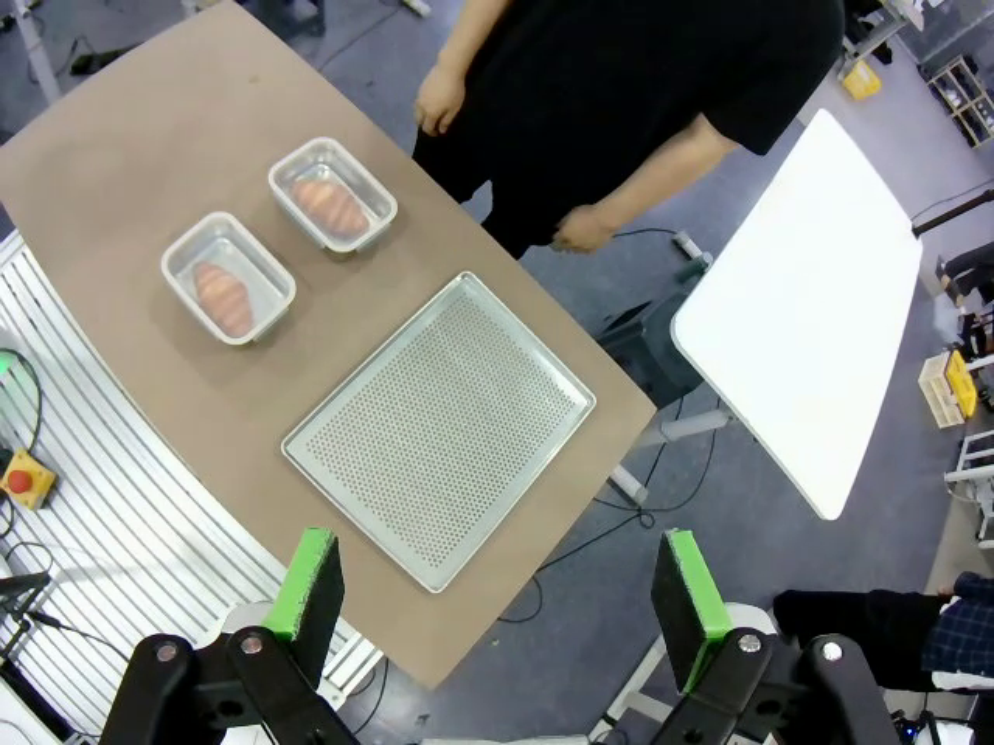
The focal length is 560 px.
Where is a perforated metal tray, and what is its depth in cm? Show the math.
Position in the image: (440, 427)
Edge pixels: (355, 522), (538, 339)
Size in the image = √((538 - 355)² + (522 - 339)²) = 259 px
Physical size ≈ 40.5 cm
Depth = focal length × physical size / size in the image = 560 × 40.5 / 259 = 87.6 cm
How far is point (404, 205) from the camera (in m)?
0.888
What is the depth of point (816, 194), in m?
1.301
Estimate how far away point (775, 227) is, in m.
1.198
